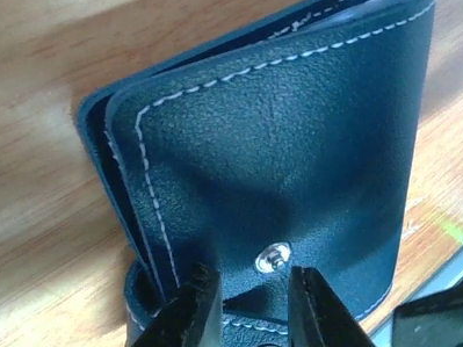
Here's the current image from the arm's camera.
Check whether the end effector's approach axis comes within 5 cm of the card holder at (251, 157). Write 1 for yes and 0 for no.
1

